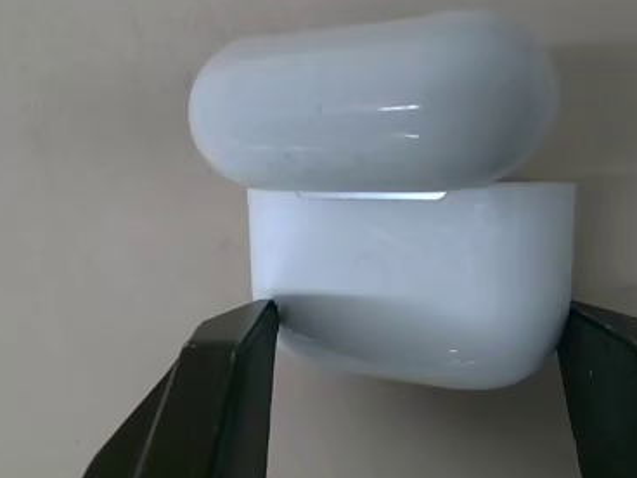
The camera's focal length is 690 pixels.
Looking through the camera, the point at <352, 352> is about 96 millimetres away.
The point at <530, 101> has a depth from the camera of 76 millimetres.
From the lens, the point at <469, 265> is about 87 millimetres away.
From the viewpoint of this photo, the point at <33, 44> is 134 millimetres away.
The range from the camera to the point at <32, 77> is 134 millimetres.
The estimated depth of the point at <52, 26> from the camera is 133 millimetres.
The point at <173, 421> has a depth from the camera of 67 millimetres.
